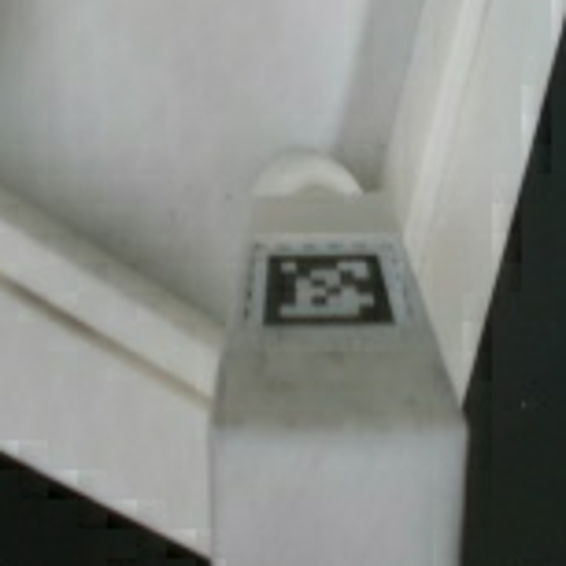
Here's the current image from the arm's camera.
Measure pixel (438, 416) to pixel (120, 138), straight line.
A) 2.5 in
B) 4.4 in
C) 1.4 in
B)
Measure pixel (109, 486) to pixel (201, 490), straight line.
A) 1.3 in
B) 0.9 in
B)
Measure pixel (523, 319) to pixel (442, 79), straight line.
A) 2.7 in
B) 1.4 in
A)
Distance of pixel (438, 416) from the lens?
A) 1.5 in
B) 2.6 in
B)
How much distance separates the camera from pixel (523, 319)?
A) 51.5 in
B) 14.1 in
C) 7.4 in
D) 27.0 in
C)
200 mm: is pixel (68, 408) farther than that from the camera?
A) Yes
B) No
B)
